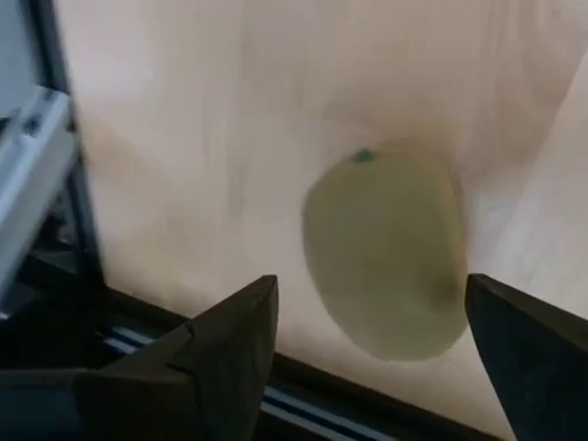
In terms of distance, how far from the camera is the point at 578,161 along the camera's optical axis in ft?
0.37

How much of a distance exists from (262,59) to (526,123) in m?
0.09

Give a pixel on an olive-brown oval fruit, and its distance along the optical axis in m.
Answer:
(386, 250), 0.115 m

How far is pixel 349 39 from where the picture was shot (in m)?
0.12

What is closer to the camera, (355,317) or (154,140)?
(355,317)

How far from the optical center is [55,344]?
21.2 cm

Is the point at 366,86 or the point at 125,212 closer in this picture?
the point at 366,86

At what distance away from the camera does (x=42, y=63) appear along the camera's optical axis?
180 millimetres

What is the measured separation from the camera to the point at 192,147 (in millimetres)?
168

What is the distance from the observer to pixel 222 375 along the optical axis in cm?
6.8

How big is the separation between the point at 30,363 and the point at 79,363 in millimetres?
24

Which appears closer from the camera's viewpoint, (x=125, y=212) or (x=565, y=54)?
(x=565, y=54)

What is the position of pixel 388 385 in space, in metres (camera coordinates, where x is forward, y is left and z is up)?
(0.186, -0.046, -0.079)

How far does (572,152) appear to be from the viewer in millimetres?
111

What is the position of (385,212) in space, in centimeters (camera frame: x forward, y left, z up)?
(11.2, -2.6, 0.2)

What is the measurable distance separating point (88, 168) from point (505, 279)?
19.1 cm

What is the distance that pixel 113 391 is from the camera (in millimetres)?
42

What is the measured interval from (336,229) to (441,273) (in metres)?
0.03
